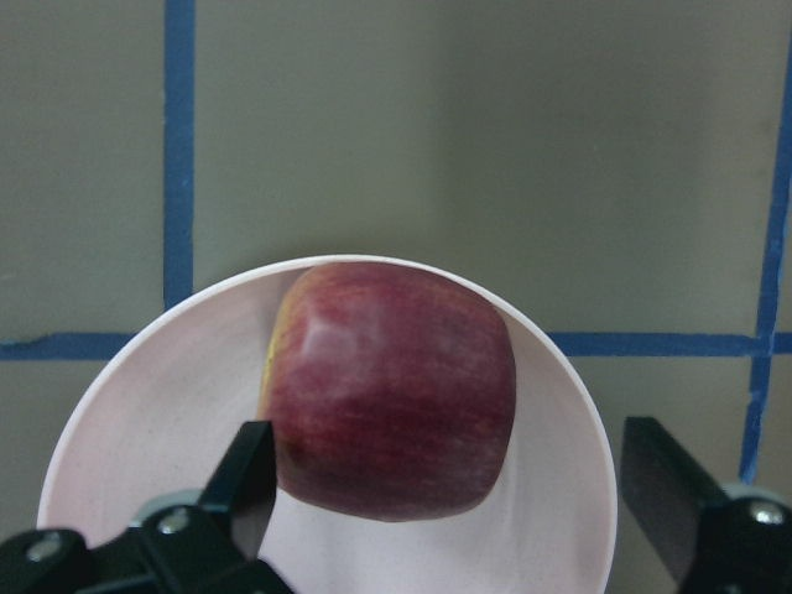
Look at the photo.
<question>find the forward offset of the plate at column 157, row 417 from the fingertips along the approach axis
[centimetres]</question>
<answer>3.1 centimetres.</answer>
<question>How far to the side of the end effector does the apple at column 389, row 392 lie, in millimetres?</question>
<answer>Left by 16 millimetres.</answer>
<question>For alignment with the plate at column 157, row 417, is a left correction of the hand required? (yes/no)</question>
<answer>Yes.</answer>
